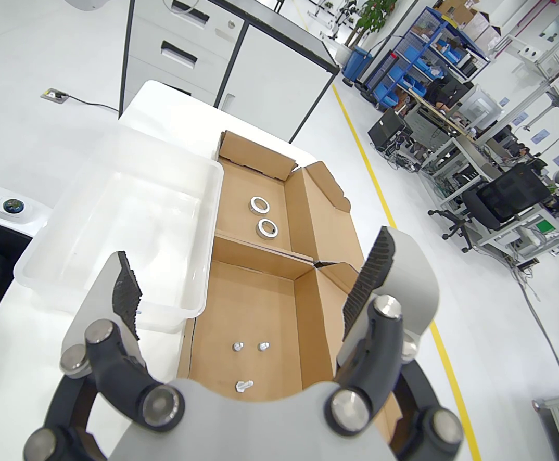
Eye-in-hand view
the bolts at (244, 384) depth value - 0.3 m.
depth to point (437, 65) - 5.0 m.
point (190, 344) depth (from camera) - 0.3 m.
